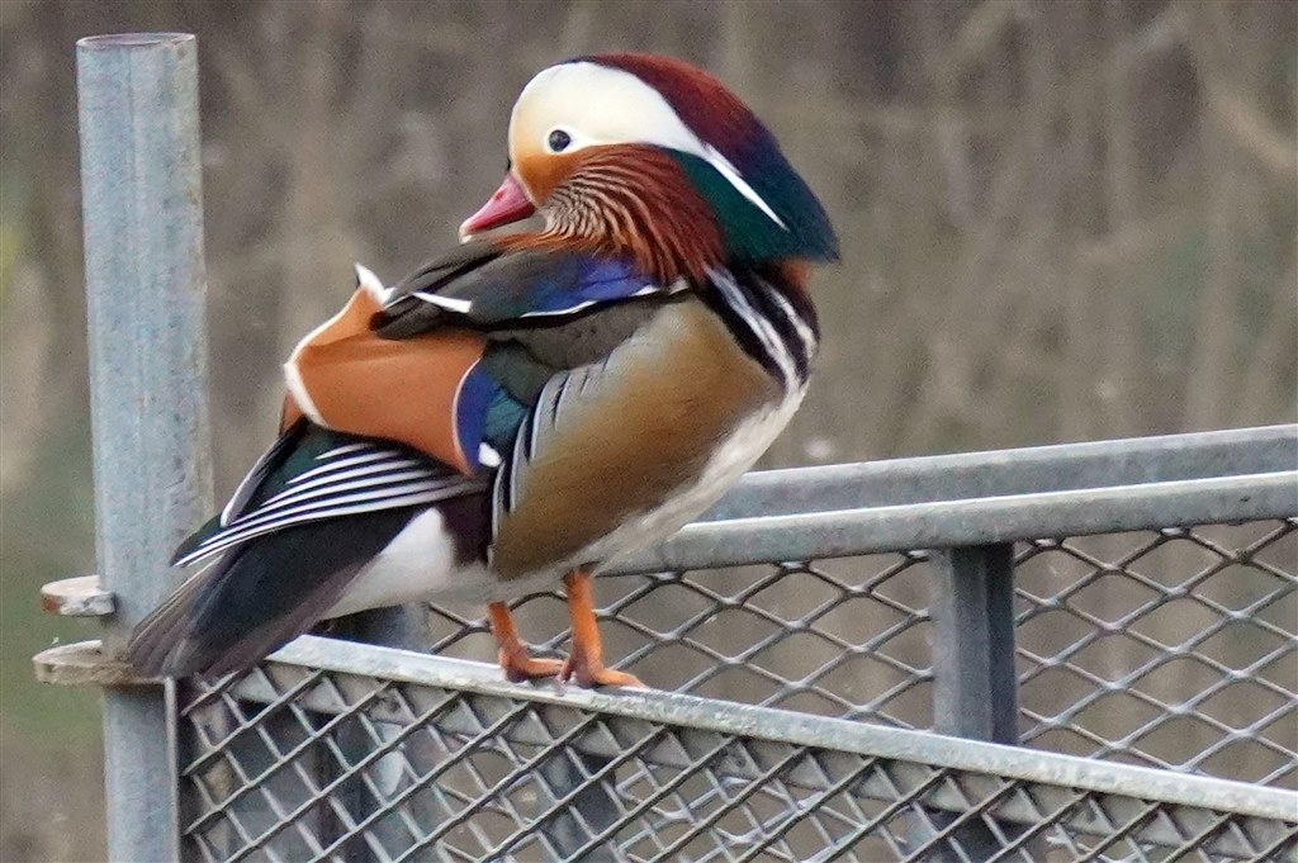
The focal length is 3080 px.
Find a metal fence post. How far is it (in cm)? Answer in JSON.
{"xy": [142, 384], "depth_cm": 125.5}
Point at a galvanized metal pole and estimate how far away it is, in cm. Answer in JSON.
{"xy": [974, 667], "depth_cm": 131.6}
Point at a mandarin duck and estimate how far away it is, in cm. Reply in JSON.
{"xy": [527, 382], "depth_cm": 122.9}
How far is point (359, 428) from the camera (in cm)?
119.1
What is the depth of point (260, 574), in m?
1.173
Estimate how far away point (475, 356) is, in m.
1.220
